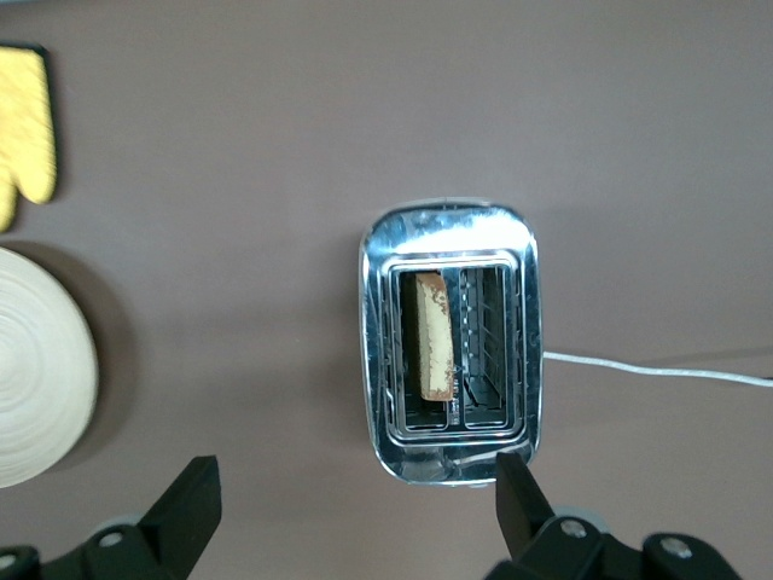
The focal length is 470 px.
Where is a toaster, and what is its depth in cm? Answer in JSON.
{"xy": [454, 232], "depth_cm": 39.0}
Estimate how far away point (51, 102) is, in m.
0.55
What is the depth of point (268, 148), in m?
0.56
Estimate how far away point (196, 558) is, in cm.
12.8
